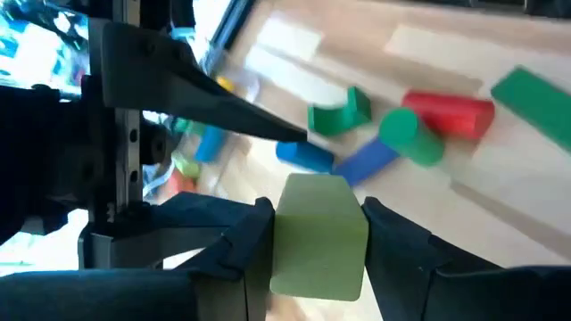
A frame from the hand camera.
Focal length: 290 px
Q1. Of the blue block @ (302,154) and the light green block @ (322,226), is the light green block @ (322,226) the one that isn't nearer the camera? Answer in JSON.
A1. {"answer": "no"}

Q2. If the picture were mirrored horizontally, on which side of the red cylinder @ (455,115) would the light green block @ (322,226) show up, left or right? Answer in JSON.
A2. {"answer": "right"}

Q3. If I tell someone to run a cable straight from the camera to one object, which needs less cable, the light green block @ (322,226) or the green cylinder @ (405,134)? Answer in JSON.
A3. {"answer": "the light green block"}

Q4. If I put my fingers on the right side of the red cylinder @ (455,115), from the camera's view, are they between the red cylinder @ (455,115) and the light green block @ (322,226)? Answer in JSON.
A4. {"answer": "no"}

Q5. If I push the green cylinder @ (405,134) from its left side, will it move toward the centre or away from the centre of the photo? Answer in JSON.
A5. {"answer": "away from the centre"}

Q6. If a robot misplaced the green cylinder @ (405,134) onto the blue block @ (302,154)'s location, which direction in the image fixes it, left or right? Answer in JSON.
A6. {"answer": "right"}

